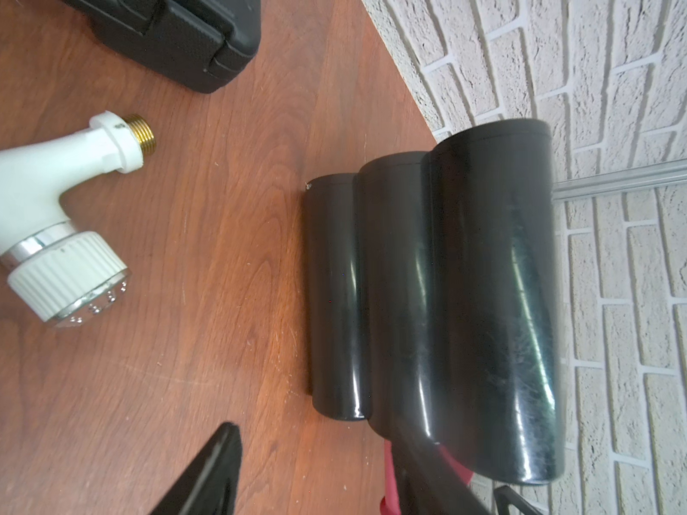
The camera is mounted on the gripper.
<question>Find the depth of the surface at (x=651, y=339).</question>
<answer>56.8 cm</answer>
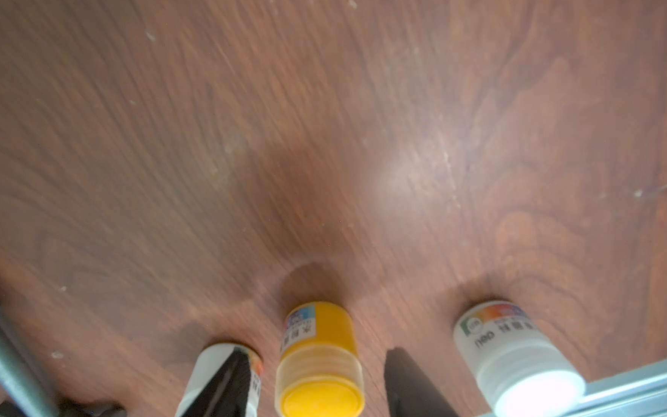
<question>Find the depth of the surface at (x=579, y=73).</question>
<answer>8.3 cm</answer>
